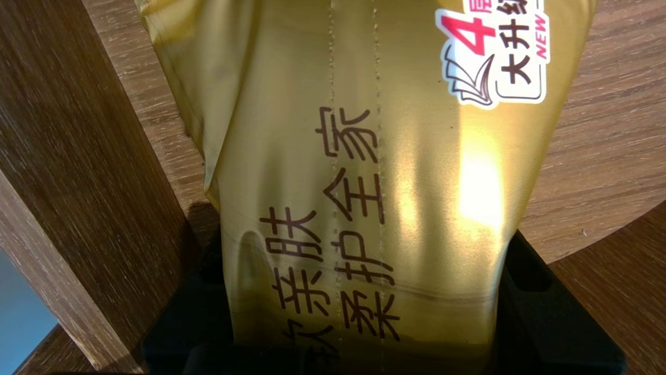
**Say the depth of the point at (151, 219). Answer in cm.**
~14.2 cm

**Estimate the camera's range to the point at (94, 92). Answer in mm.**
~125 mm

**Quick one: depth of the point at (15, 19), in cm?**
~10.0 cm

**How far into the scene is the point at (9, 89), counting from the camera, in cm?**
~9.3 cm

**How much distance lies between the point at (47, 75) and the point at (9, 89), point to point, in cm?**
~1.6 cm

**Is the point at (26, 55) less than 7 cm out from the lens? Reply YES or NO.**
NO

